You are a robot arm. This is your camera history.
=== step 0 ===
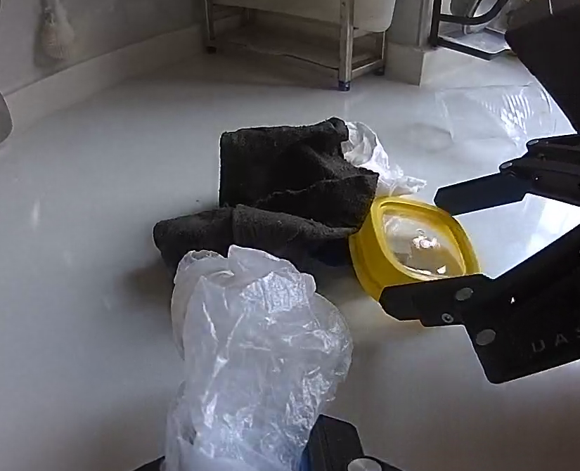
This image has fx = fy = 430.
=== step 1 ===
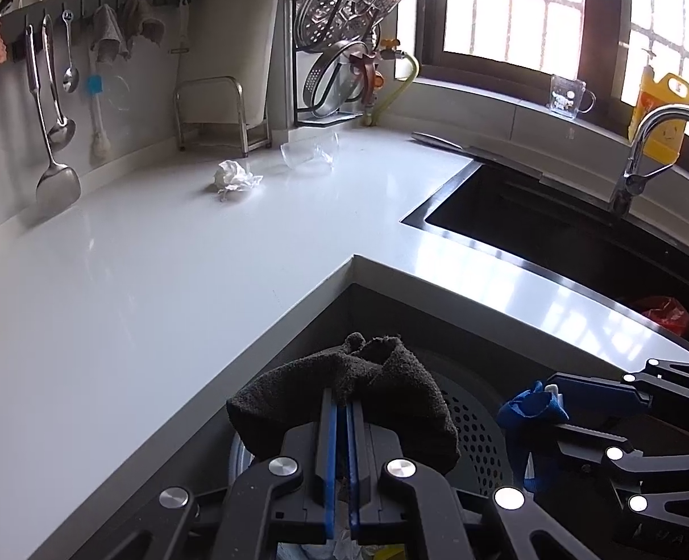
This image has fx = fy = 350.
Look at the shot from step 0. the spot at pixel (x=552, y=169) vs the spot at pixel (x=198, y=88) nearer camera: spot at pixel (x=552, y=169)
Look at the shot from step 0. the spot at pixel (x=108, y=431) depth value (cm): 16
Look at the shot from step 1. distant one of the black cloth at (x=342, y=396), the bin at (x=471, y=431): bin
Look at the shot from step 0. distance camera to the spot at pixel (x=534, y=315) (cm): 12
